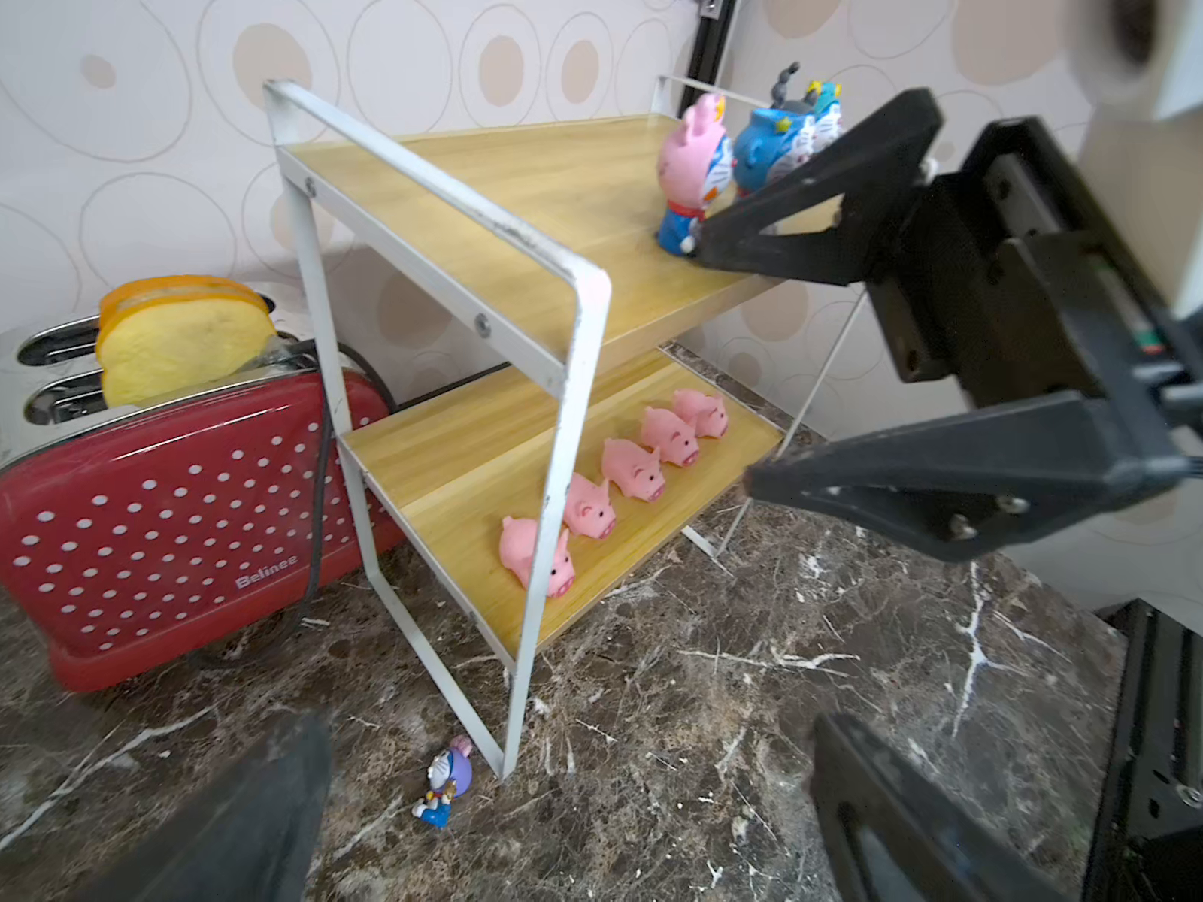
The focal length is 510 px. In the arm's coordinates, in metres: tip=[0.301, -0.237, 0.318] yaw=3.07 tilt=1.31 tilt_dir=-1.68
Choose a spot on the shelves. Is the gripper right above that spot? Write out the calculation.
Shelves: pixel (428, 242)
Spot straight below the gripper: below the image
Offset right in the image: about -0.055 m
Offset up in the image: about 0.149 m
Image right, in the arm's axes = (cos(yaw), sin(yaw)) = (cos(3.07), sin(3.07)) = (-0.997, 0.072)
Image up, in the arm's axes = (-sin(yaw), cos(yaw)) = (-0.072, -0.997)
Move = offset right * image right + offset up * image up = -0.055 * (-0.997, 0.072) + 0.149 * (-0.072, -0.997) = (0.044, -0.153) m
Goal = tip + move = (0.301, -0.237) + (0.044, -0.153) = (0.345, -0.390) m
Distance to move = sqrt(0.044^2 + (-0.153)^2) = 0.159 m
Lined up (within 0.02 m)? 0.159 >= 0.02, so no
